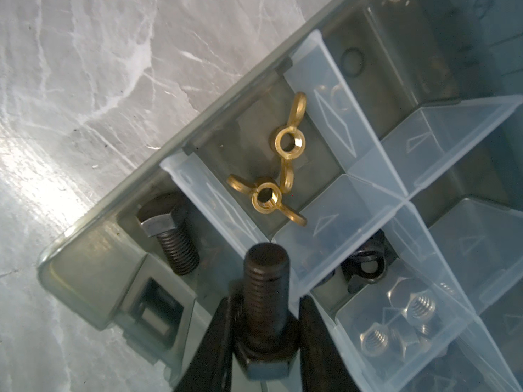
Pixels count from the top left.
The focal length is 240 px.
(1) The black hex-head bolt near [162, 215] stays put; if you carried the black screw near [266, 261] there, would you move it right or left across the image?
Solution: left
(2) To reach the black hex-head bolt, which is stationary, would the black screw move closer to the camera or farther from the camera?
Solution: farther
(3) Is the black screw too wide to fit between gripper fingers that open to 2.7 cm? (yes/no)
Solution: no
